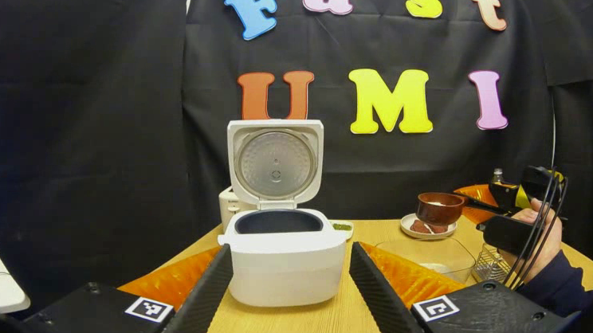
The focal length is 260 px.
Q1. Camera distance of the surface at column 299, row 224?
A1. ~24.7 in

Q2. Please estimate how far the surface at column 171, row 272 lies from the surface at column 297, row 5.
A2. ~47.6 in

Q3. Which has more distance from the camera: the surface at column 171, row 272 or the surface at column 496, row 204?
A3. the surface at column 496, row 204

Q4. From where this photo was taken, how far away is the surface at column 474, row 124?
A4. ~35.2 in

Q5. How far away from the viewer does the surface at column 287, row 305 sit?
A5. ~16.8 in

Q6. Depth to the surface at column 174, row 200, please.
A6. ~40.2 in

